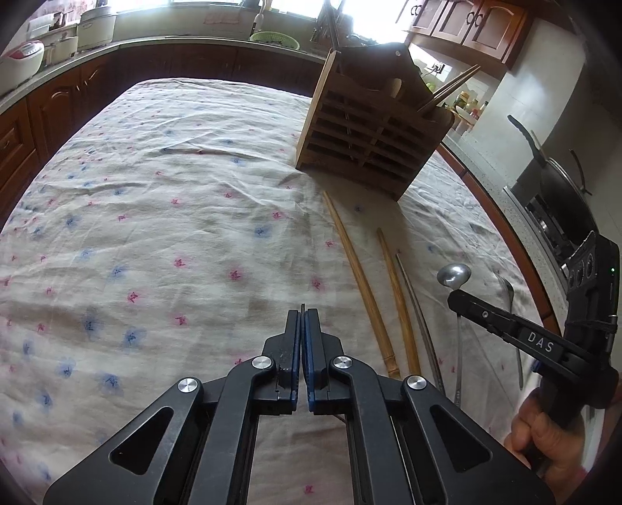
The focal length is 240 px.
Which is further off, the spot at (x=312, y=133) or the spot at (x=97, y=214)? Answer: The spot at (x=312, y=133).
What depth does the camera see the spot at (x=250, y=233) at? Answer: 18.0 cm.
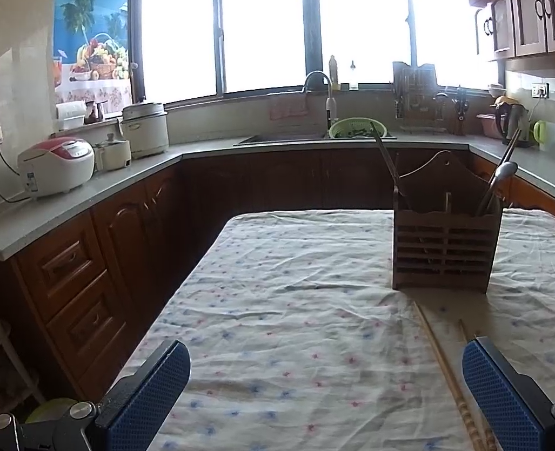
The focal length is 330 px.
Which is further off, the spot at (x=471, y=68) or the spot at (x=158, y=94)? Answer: The spot at (x=158, y=94).
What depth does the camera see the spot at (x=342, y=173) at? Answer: 153.2 cm.
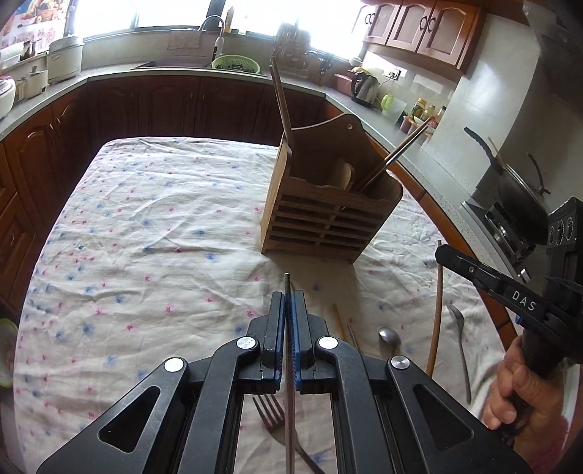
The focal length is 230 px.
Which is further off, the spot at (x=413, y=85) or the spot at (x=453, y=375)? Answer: The spot at (x=413, y=85).
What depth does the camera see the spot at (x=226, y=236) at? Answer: 30.1 cm.
